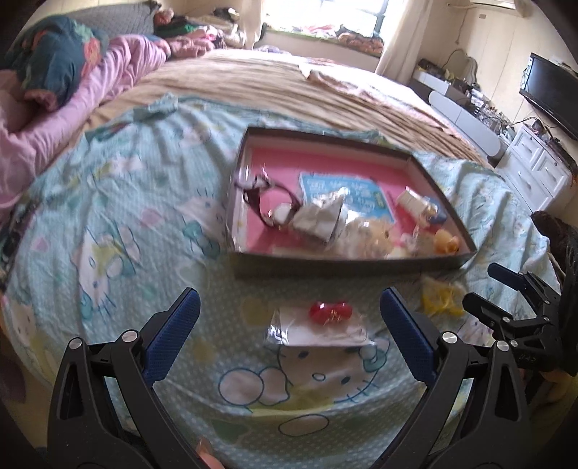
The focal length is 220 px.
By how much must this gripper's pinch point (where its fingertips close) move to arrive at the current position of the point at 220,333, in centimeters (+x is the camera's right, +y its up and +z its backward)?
(-5.1, -4.4, -2.1)

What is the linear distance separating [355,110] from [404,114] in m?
0.27

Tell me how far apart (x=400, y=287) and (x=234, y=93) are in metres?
0.59

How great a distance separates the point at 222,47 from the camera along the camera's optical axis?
1400 mm

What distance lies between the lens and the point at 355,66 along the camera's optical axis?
2110 millimetres

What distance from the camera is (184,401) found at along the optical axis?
115mm

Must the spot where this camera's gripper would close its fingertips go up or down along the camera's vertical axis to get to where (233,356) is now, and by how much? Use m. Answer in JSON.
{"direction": "down", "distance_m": 0.058}

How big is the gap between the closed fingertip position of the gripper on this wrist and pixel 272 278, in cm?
6.2

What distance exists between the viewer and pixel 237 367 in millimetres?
137

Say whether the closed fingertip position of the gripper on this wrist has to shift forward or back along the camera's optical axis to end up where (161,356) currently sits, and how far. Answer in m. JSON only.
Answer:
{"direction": "back", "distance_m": 0.065}

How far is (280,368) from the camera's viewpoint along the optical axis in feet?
0.46

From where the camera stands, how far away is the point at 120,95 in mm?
490

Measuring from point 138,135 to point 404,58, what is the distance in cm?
295.2

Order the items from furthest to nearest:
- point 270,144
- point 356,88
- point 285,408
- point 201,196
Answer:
point 356,88, point 270,144, point 201,196, point 285,408

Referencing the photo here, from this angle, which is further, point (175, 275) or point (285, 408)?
point (175, 275)

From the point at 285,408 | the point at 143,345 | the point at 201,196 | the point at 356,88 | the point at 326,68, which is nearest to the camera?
the point at 143,345

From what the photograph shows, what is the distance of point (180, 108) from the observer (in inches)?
16.27

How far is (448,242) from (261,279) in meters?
0.21

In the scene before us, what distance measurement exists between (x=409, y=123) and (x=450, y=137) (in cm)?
24.5

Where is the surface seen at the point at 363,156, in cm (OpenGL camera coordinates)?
(12.9, 12.7, -35.2)

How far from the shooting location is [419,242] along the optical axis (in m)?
0.22

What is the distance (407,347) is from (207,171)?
0.916ft

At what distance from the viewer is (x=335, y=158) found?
342mm

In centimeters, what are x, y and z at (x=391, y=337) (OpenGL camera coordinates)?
(9.1, -9.6, -16.7)

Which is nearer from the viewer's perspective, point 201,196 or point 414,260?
point 414,260

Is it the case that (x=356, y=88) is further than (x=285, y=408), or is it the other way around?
(x=356, y=88)

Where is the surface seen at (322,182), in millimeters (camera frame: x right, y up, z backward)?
(45, 65, -292)
